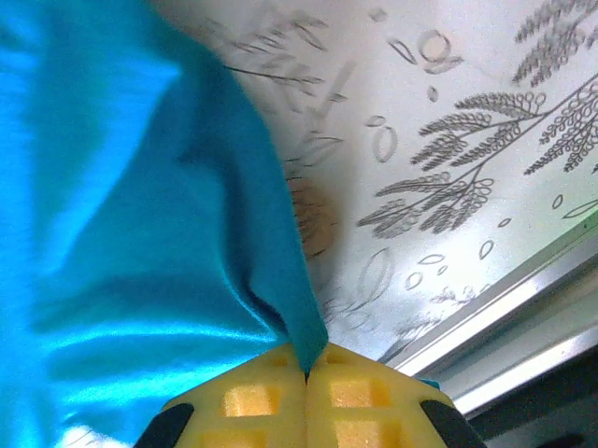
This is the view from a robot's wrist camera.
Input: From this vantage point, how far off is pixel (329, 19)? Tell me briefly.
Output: Roughly 7.8 cm.
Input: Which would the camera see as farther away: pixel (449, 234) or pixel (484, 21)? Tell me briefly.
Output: The more distant is pixel (449, 234).
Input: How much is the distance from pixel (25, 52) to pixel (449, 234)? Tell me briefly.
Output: Best guess: 11.7 cm.
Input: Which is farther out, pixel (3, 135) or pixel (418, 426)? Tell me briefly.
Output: I'd go with pixel (3, 135).
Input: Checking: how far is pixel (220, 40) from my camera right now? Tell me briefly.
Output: Roughly 8.5 cm from the viewpoint.
